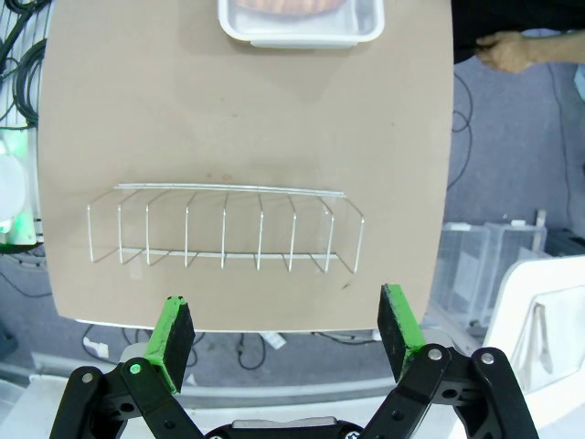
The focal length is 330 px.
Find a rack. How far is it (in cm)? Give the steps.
Pixel: (309, 217)
Opposite edges: (223, 268), (227, 185)
Apparent size = √((227 - 223)² + (268 - 185)²) = 83 px
Real size ≈ 10.6 cm
Depth = focal length × real size / apparent size = 330 × 10.6 / 83 = 42.1 cm
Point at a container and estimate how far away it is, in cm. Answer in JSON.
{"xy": [356, 22], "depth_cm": 38.4}
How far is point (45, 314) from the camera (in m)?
1.324
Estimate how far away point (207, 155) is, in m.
0.405
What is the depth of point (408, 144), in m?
0.432
